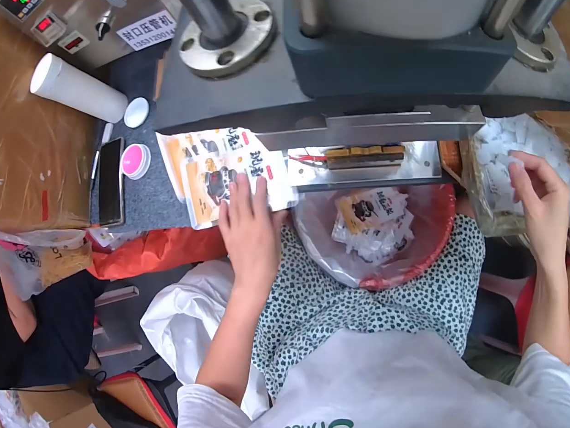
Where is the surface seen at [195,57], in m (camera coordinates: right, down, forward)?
(-0.046, -0.076, 0.120)

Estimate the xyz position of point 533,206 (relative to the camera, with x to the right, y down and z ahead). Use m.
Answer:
(0.239, -0.003, 0.195)

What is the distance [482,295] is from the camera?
0.818 metres

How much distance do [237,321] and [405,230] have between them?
500 millimetres

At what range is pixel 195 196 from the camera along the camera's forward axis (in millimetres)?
402

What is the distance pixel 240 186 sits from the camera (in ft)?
1.272

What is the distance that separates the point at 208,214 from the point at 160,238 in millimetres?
291

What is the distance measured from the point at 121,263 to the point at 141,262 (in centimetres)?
9.7

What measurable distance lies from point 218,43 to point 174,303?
61.2cm

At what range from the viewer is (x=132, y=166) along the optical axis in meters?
0.426

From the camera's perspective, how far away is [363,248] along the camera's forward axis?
721mm

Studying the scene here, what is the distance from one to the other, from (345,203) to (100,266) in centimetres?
71.4

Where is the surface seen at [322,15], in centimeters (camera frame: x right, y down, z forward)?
(1.1, -6.7, 7.8)

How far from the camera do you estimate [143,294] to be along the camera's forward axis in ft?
4.031

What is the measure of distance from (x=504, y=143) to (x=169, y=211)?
49.9cm

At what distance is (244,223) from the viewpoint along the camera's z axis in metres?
0.370

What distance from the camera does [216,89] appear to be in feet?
0.404

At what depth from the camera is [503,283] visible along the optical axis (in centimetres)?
59.7
